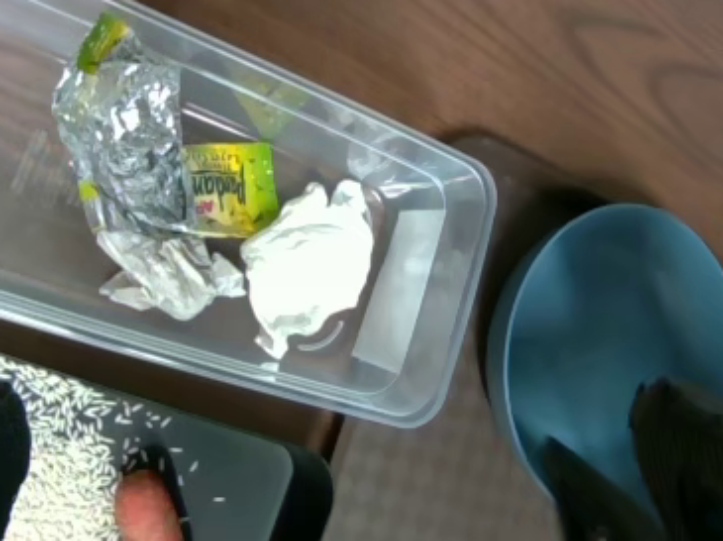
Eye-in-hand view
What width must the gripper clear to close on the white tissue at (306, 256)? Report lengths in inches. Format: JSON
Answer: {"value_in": 3}
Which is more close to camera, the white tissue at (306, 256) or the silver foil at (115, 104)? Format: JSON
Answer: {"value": "silver foil"}
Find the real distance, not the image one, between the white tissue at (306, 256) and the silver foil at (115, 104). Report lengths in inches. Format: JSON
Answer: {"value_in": 5}
